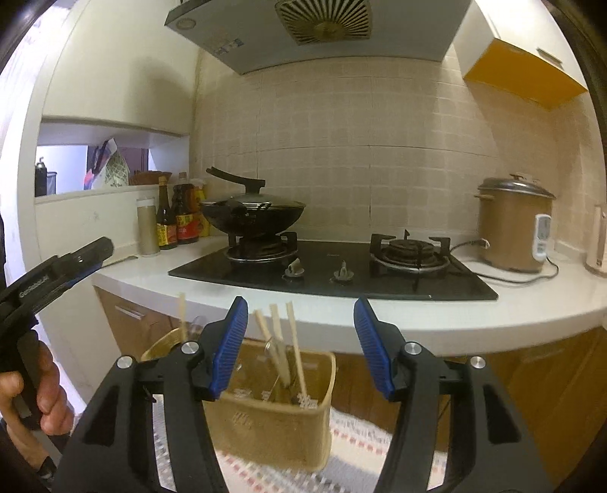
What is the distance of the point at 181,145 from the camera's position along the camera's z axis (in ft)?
3.163

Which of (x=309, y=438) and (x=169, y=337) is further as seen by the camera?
(x=169, y=337)

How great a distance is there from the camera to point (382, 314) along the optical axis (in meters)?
0.331

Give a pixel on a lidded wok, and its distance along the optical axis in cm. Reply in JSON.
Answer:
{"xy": [252, 216], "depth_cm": 54.0}

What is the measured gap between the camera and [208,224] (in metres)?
1.020

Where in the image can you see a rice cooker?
(512, 228)

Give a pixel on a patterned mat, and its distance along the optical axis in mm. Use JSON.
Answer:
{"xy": [364, 440], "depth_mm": 208}

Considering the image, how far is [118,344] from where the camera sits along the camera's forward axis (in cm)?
59.5

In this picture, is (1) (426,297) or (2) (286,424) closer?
(2) (286,424)

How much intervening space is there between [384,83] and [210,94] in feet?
2.612

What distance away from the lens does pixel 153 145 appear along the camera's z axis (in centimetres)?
97.6

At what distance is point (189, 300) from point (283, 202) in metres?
0.327

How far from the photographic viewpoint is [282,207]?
560 millimetres

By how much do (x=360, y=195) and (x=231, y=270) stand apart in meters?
0.551

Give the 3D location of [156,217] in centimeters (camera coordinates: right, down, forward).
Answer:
(-53.7, -10.7, 73.9)

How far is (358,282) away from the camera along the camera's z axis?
449 mm

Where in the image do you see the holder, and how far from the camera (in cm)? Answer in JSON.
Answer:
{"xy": [281, 417], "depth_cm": 14.4}

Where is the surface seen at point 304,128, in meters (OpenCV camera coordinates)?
(0.010, -0.466, 0.836)

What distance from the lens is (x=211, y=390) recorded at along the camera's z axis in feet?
0.202

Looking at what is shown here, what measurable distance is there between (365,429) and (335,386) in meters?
0.128

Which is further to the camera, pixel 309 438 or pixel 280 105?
pixel 280 105

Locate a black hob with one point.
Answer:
(334, 266)
